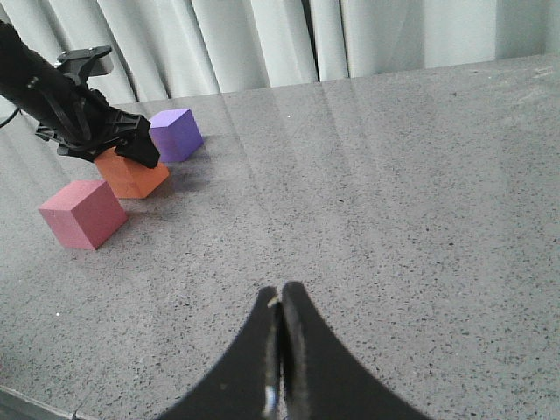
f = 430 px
> Order the spot at [100, 199] and the spot at [28, 84] by distance to the camera: which is closest?
The spot at [28, 84]
> For this photo, is the spot at [343, 259] or the spot at [297, 402] closer to the camera?
The spot at [297, 402]
> Under 130 centimetres from the camera, the spot at [45, 232]?
Yes
> Compute the depth of the spot at [467, 311] in camera coordinates.
~30.2 centimetres
> please estimate depth for the spot at [416, 347]
~28.9 centimetres
